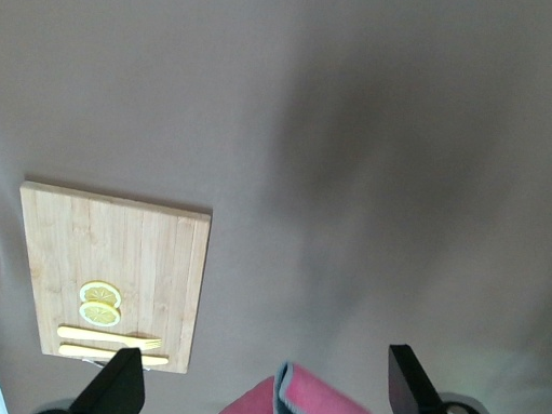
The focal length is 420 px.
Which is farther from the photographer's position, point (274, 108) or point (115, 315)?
point (115, 315)

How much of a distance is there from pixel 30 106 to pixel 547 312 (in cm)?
77.7

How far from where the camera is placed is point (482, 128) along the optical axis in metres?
0.48

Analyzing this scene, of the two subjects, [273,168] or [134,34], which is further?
[273,168]

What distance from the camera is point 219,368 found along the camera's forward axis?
73.6 centimetres

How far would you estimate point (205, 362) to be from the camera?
2.395ft

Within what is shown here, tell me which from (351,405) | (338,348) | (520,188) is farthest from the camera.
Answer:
(338,348)

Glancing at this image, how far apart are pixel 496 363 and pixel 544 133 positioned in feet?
1.42

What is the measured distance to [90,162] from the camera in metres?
0.53

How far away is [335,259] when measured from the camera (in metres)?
0.59

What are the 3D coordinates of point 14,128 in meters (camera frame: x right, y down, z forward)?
(-0.309, -0.094, 0.504)

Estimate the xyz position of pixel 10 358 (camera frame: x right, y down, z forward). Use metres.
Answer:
(-0.457, 0.261, 0.740)

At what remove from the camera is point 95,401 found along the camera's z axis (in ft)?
0.39

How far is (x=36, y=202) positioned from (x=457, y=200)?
0.54 m

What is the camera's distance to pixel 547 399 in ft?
2.50

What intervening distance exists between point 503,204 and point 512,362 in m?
0.34

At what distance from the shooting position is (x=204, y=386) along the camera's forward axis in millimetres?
768

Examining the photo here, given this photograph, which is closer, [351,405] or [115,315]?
[351,405]

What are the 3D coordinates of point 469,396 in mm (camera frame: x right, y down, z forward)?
(361, 353, 764)

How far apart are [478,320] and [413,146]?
337 millimetres

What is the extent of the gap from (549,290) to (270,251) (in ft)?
1.40

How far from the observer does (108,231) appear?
1.854 feet

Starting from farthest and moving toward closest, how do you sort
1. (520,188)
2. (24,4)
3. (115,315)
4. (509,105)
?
(115,315) → (520,188) → (509,105) → (24,4)
